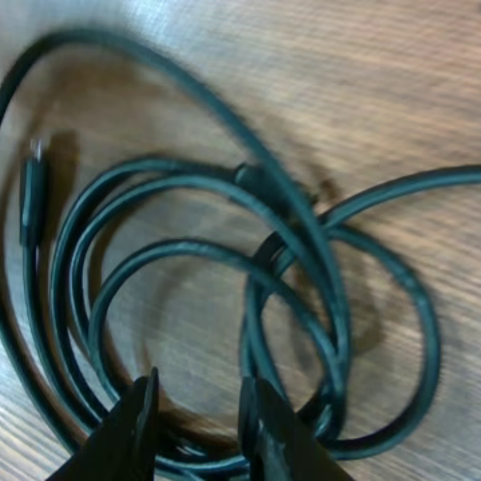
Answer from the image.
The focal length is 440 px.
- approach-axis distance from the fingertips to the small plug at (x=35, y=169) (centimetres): 10.2
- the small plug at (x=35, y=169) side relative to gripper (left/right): left
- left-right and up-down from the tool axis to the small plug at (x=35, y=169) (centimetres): left: 7.0; up: 2.4
